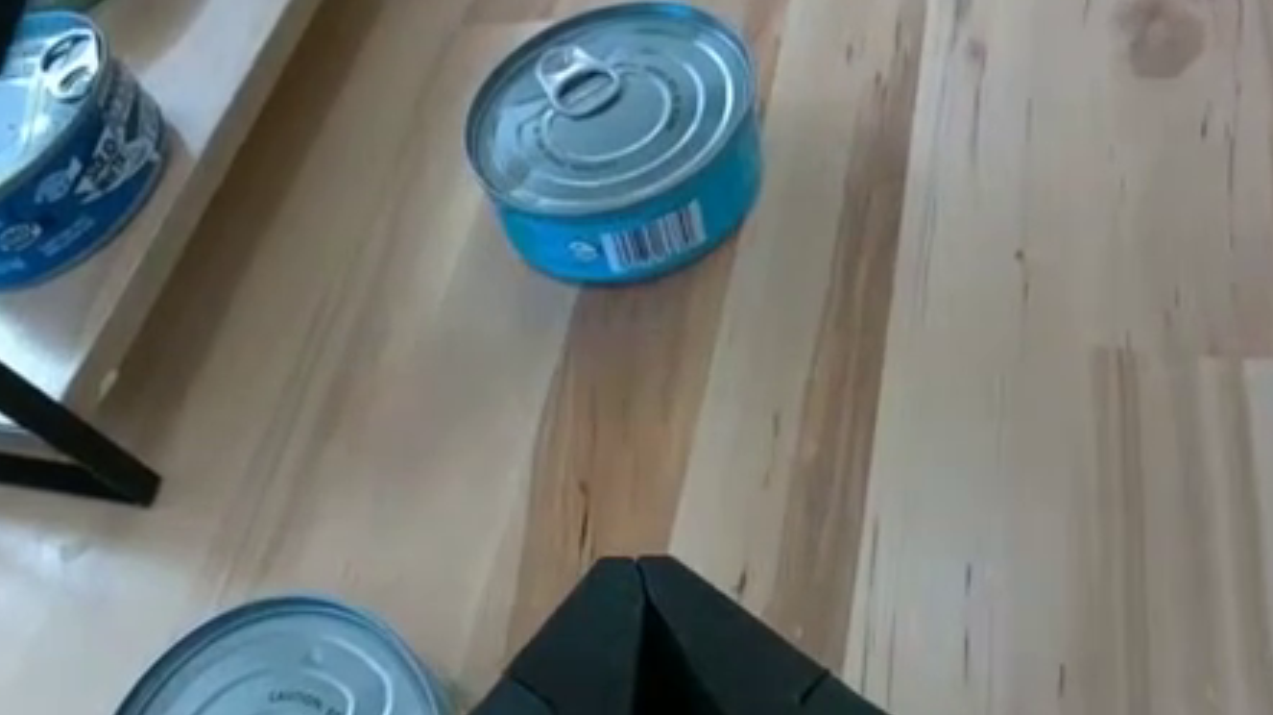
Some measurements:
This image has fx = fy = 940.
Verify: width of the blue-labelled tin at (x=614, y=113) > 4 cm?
yes
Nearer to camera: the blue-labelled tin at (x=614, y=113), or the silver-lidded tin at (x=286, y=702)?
the silver-lidded tin
